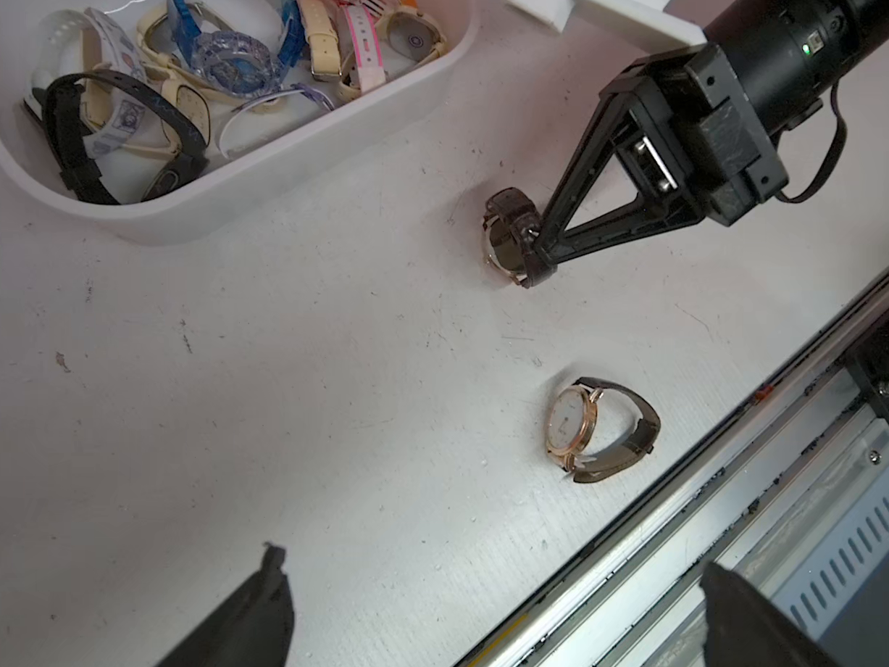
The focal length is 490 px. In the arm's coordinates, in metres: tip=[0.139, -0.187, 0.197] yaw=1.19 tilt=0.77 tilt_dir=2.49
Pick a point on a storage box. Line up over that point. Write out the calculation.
Storage box: pixel (244, 197)
Where the gripper would land: (404, 512)
Gap right in the picture ≈ -0.094 m
Gap up in the picture ≈ 0.152 m
Picture right, in the arm's axes = (cos(yaw), sin(yaw)) = (cos(1.19), sin(1.19)) = (0.372, 0.928)
Picture up, in the arm's axes = (-sin(yaw), cos(yaw)) = (-0.928, 0.372)
Move = gap right * picture right + gap up * picture up = -0.094 * (0.372, 0.928) + 0.152 * (-0.928, 0.372) = (-0.176, -0.031) m
Target = tip + move = (0.139, -0.187) + (-0.176, -0.031) = (-0.037, -0.218) m
Distance to move = sqrt((-0.176)^2 + (-0.031)^2) = 0.179 m
Lined up before moving (within 0.02 m)? 0.179 >= 0.02, so no
